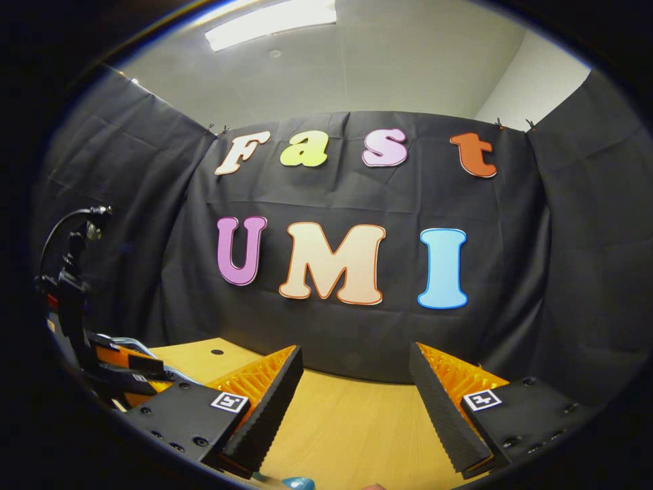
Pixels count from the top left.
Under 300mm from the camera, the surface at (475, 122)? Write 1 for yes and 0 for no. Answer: 0
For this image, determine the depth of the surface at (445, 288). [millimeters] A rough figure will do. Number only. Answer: 647
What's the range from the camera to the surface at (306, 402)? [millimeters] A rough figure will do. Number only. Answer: 490
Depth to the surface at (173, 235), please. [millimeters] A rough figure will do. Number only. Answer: 990
